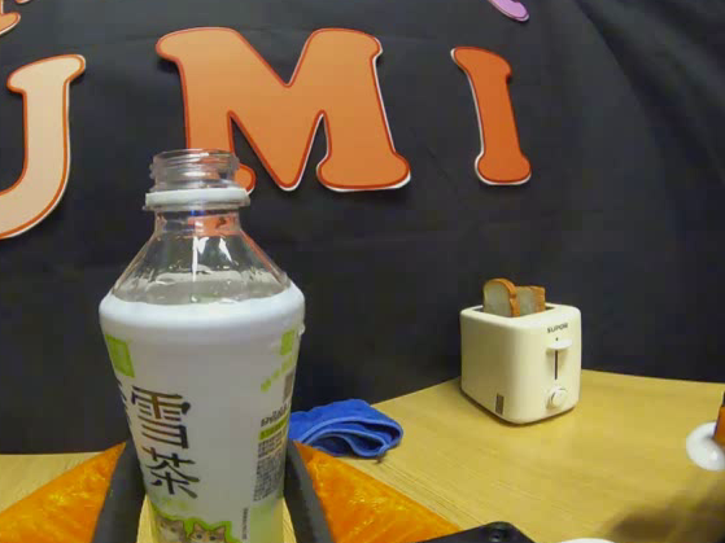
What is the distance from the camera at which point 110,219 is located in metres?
0.441

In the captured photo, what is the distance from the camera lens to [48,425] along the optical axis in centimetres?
42.5

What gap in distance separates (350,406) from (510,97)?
2.275 ft

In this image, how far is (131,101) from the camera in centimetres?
44.0

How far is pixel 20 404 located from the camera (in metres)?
0.402

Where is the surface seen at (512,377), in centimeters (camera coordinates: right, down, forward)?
(21.6, 15.6, 52.6)

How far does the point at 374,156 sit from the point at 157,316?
0.563m

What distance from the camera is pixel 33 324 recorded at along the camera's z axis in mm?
404

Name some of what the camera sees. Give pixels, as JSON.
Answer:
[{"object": "uncapped water bottle", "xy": [205, 417]}]

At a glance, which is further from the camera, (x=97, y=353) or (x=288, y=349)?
(x=97, y=353)

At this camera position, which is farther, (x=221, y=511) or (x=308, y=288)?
(x=308, y=288)

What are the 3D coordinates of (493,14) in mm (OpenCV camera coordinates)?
(363, -616, 732)

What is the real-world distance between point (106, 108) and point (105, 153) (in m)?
0.075

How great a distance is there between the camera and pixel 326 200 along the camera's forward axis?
56.8cm

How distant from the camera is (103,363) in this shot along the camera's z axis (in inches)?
17.97

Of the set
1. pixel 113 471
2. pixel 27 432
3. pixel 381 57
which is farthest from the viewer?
pixel 381 57

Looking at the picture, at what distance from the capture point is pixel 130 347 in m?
0.079

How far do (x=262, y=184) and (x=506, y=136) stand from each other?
0.483 meters
